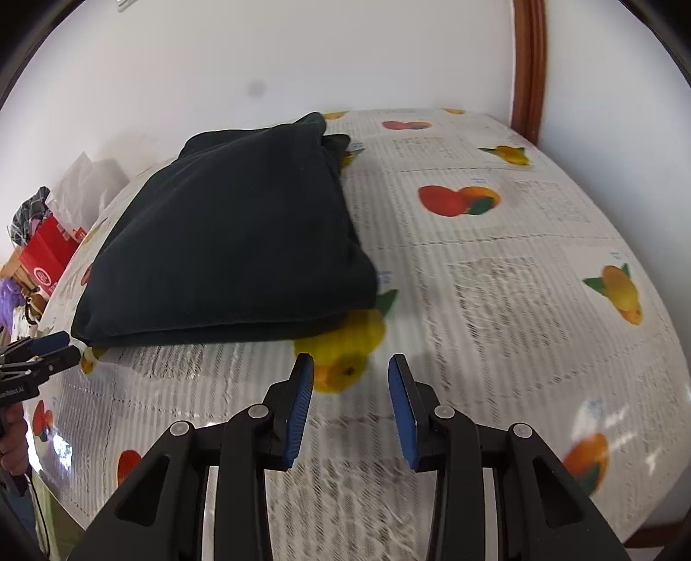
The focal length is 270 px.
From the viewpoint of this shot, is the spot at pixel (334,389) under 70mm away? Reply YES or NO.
NO
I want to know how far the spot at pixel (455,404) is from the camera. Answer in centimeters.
It's roughly 12.0cm from the lens.
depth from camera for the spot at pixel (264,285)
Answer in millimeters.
The camera is 134mm from the spot at pixel (264,285).
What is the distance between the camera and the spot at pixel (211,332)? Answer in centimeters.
Looks like 15.4cm.
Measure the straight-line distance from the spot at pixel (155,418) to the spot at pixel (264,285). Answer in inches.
My estimate is 4.7in.
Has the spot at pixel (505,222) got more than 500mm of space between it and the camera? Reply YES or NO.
NO
